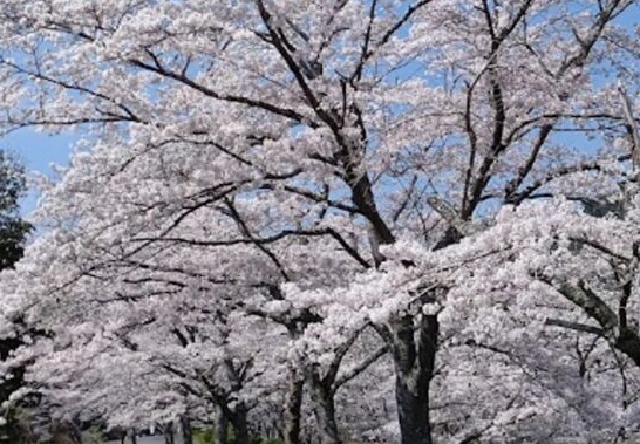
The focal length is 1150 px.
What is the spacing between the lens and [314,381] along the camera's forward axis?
17.2 metres

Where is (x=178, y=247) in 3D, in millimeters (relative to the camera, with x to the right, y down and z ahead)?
(-1906, 347, 15532)

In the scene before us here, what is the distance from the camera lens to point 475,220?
469 inches

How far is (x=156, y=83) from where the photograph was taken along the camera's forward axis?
1310 cm

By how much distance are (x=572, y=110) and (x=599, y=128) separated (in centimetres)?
71

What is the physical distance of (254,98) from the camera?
42.1 ft

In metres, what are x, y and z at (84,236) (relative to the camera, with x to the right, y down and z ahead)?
(-2.69, 0.16, 13.19)

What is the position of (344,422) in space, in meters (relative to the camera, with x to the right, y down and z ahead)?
(0.55, 4.54, 26.05)

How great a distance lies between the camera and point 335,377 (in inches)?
714

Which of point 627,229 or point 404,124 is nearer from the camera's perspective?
point 627,229

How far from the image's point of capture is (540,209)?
30.4 feet

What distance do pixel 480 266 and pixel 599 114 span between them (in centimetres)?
445

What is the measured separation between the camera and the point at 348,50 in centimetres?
1327

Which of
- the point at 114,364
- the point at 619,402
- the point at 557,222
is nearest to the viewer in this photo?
the point at 557,222

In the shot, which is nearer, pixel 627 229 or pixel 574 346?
pixel 627 229

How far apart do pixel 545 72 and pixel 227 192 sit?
12.4 feet

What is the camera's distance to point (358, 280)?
34.1 ft

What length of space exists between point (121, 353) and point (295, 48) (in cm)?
1222

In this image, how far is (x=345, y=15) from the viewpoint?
13.0 m

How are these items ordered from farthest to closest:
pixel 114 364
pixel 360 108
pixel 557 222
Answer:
pixel 114 364, pixel 360 108, pixel 557 222

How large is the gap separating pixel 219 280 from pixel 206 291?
0.53 metres

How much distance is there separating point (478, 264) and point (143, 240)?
5.57m
